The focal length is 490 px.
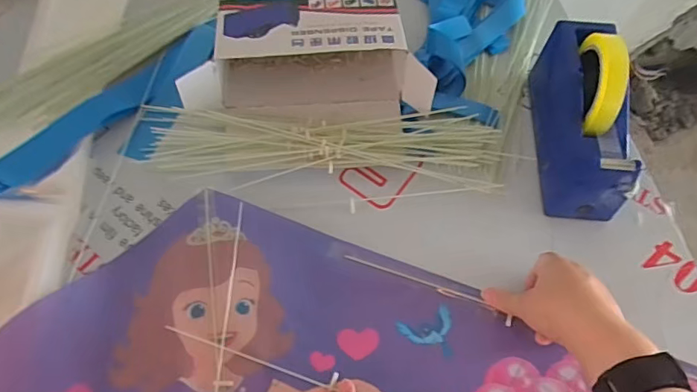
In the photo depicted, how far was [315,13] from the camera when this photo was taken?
1.850 feet

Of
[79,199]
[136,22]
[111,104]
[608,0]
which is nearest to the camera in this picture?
[79,199]

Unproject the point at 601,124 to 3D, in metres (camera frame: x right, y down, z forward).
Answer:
(0.247, -0.070, 0.479)

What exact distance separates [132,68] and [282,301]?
0.350 metres

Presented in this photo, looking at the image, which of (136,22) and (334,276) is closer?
(334,276)

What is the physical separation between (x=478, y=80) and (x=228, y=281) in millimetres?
383

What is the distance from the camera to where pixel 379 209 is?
0.534 m

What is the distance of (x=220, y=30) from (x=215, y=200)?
0.190 meters

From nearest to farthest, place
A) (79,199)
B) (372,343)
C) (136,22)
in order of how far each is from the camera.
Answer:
(372,343)
(79,199)
(136,22)

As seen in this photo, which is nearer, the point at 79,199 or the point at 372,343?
the point at 372,343

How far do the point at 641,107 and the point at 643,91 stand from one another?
4.1 centimetres

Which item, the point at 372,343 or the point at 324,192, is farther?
the point at 324,192

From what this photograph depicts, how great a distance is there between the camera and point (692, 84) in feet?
4.131

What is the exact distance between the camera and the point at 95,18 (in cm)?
63.8

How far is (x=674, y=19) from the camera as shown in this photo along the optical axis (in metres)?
0.994

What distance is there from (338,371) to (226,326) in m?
0.113

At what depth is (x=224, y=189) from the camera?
0.526 m

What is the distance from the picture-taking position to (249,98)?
1.942 feet

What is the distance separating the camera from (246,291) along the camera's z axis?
47.9 centimetres

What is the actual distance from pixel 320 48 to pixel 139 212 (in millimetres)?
260

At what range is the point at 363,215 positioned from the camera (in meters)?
0.529

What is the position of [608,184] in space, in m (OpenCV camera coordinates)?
(0.251, -0.011, 0.473)

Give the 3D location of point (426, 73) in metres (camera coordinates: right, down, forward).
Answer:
(0.084, -0.132, 0.528)
